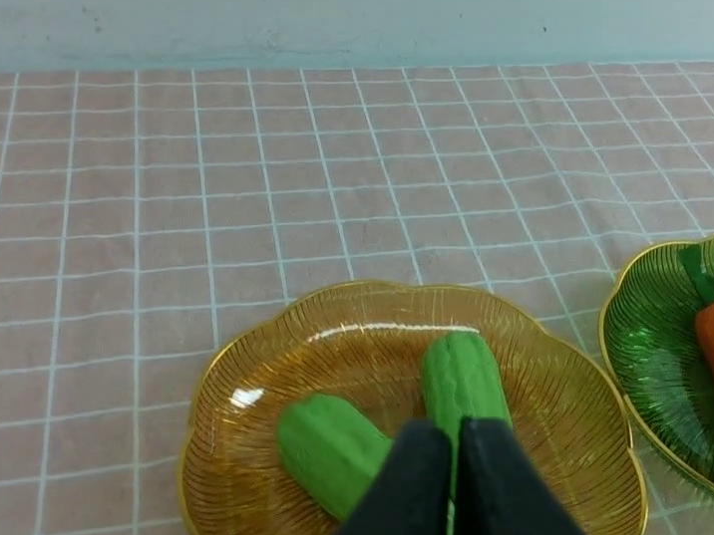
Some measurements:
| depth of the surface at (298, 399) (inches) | 21.1 |
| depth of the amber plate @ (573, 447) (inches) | 20.5 |
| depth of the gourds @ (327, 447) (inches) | 18.4 |
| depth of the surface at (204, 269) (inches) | 24.6 |
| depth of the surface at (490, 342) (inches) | 21.9 |
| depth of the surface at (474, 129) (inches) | 30.5 |
